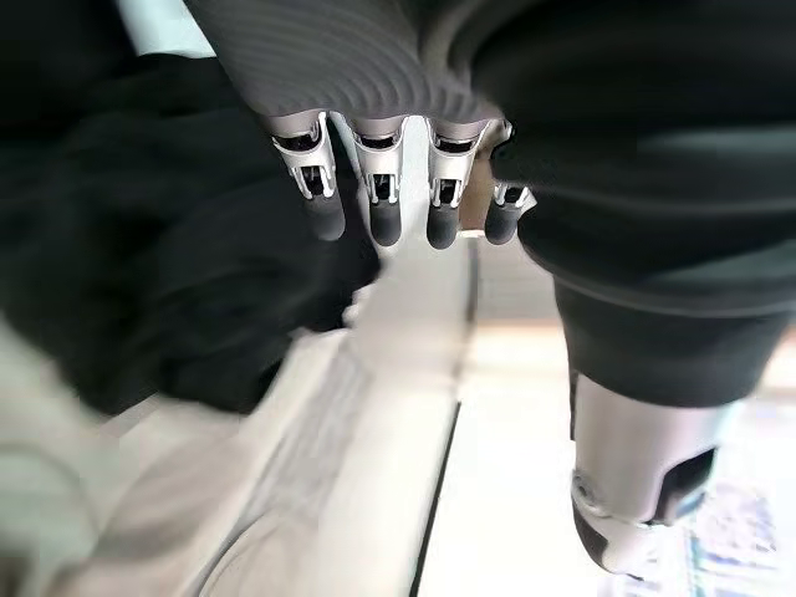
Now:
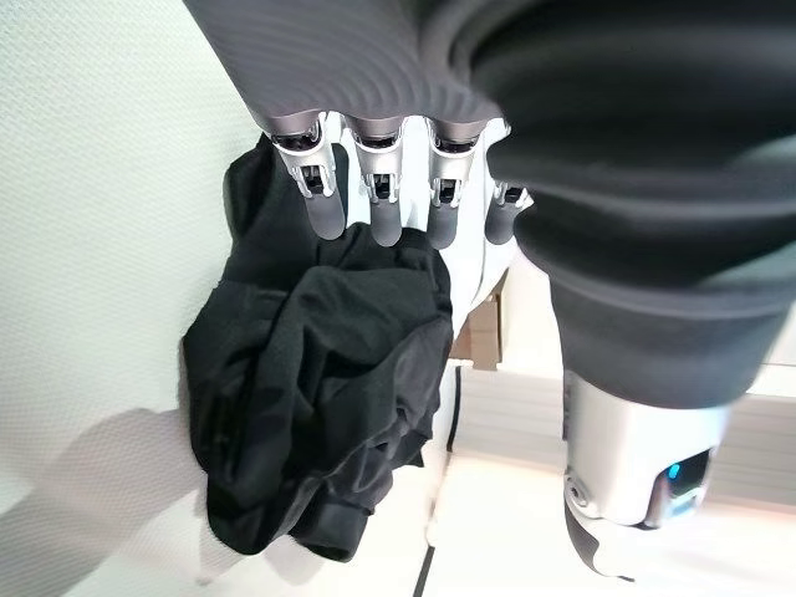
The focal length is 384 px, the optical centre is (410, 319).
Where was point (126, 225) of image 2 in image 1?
out of view
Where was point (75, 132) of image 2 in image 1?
out of view
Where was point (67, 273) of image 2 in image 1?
out of view
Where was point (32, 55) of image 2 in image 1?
out of view
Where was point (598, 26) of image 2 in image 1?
on the gripper
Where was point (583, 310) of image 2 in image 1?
on the gripper
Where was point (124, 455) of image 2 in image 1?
out of view
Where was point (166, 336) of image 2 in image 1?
out of view
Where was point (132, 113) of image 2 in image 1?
out of view
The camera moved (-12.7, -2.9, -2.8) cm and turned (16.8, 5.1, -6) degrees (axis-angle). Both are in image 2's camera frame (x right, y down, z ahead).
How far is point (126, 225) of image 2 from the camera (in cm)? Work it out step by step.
In image 1: out of view, so can't triangulate
Depth ≈ 20.1 cm
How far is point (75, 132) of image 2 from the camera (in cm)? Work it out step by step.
In image 1: out of view, so can't triangulate
Depth ≈ 17.8 cm
